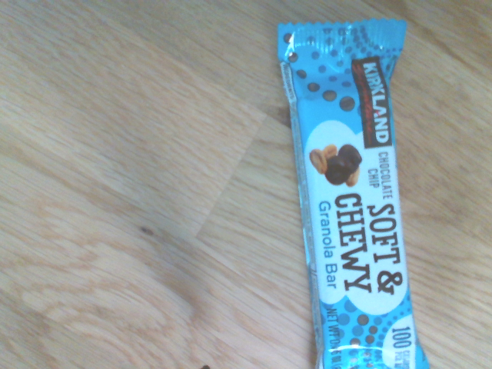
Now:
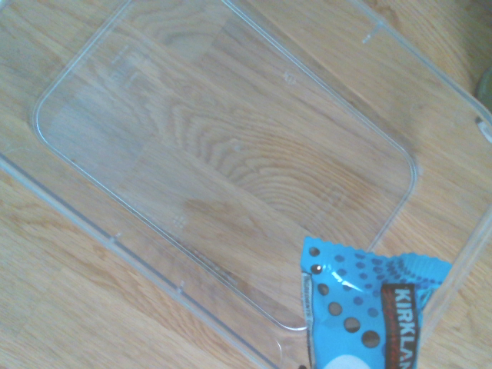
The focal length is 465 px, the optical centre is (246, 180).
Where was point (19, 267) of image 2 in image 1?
out of view
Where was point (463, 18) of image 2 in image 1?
out of view
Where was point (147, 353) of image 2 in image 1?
out of view
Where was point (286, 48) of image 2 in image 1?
out of view
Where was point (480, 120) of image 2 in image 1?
out of view
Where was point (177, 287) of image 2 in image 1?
out of view
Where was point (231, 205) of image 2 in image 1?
out of view
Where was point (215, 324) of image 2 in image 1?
out of view
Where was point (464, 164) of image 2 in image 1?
out of view
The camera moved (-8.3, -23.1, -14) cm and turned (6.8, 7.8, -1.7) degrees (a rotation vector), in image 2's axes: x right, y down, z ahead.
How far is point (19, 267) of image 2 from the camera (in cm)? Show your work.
Same point in image 1: out of view, so can't triangulate
Depth: about 29.2 cm
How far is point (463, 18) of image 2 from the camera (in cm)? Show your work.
Same point in image 1: out of view, so can't triangulate
Depth: about 35.2 cm
